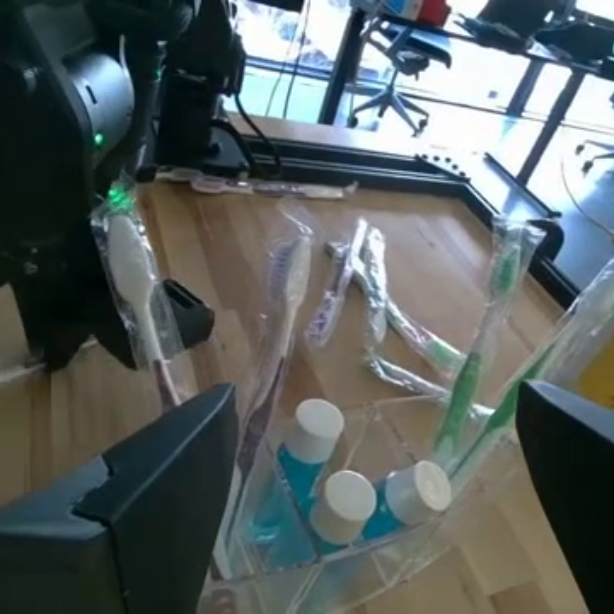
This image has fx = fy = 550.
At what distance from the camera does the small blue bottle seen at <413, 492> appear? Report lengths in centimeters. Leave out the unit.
23.8
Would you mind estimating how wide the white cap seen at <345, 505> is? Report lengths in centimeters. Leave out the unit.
2.1
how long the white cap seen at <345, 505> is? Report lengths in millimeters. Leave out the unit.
30
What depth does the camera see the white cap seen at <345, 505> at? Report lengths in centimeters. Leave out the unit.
21.7
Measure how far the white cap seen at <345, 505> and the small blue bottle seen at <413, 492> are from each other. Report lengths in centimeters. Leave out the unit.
3.6
